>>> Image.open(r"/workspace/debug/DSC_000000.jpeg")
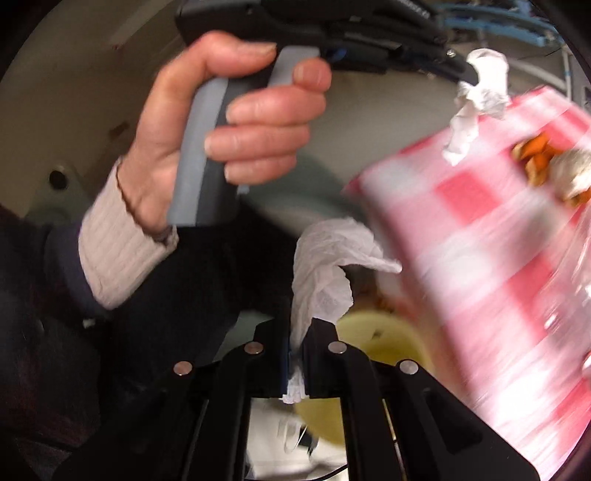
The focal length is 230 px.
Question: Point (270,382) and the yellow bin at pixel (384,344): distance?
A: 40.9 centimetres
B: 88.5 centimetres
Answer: A

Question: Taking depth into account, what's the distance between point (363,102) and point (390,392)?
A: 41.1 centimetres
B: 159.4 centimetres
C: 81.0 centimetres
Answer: B

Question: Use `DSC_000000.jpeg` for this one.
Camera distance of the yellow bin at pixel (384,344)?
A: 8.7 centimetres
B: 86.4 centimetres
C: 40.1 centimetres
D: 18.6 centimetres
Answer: C

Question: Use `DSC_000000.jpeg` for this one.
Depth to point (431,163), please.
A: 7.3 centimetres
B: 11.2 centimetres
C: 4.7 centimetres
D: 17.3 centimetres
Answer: D

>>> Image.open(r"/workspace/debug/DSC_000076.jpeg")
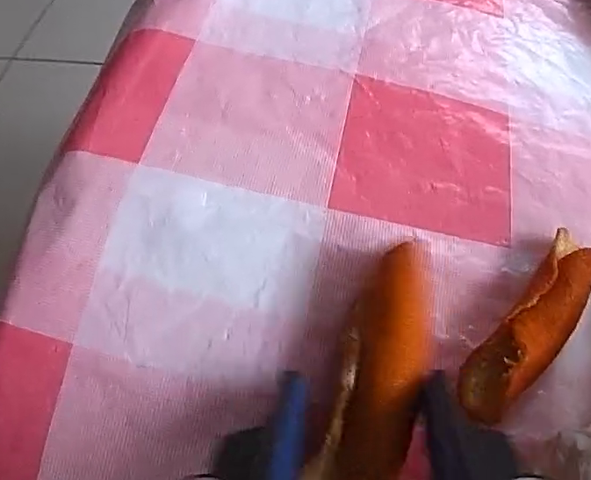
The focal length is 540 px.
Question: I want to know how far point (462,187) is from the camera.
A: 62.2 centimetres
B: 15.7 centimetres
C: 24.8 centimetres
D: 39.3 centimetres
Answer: B

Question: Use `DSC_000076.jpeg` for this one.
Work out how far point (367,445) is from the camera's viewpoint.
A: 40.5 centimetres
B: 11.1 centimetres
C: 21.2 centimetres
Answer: B

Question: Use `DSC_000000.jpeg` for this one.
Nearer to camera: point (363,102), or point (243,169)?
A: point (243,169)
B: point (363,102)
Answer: A

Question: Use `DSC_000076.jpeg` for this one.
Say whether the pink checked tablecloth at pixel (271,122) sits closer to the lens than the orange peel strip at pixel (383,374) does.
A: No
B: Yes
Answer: A

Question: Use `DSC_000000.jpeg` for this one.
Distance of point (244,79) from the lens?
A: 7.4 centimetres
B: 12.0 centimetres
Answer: A

